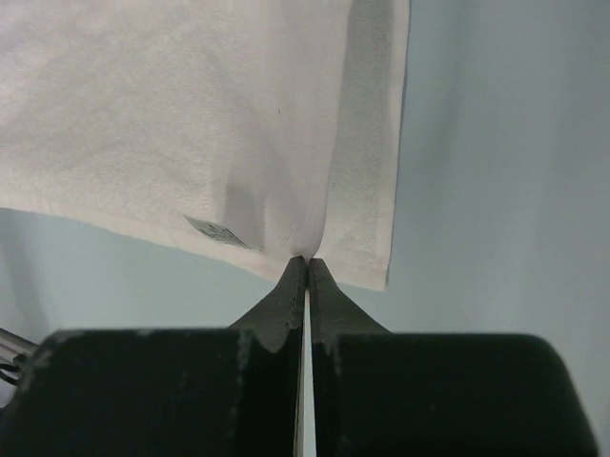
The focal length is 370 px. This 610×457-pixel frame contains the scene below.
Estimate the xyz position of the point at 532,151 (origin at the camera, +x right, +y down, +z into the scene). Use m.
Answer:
(0.118, -0.033, 0.186)

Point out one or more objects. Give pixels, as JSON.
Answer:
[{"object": "small label", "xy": [220, 232]}]

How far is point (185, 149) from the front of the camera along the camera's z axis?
273 millimetres

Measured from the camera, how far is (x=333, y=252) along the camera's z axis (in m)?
0.250

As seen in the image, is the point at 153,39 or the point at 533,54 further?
the point at 153,39

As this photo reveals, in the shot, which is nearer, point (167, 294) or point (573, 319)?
point (573, 319)

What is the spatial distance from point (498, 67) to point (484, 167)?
0.166 ft

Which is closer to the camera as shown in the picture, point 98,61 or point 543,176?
point 543,176

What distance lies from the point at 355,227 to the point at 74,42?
26.3 cm

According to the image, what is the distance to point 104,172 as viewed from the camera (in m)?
0.304

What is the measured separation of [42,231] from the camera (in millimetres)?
416

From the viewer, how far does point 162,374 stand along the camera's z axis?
0.033 meters

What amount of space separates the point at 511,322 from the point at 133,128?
30.2 cm

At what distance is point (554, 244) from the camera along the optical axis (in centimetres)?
19.4

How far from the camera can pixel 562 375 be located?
3.1cm

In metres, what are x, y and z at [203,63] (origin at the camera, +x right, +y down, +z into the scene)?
(-0.070, -0.104, 0.251)

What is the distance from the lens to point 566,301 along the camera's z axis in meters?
0.199

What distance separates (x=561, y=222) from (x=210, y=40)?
0.785ft
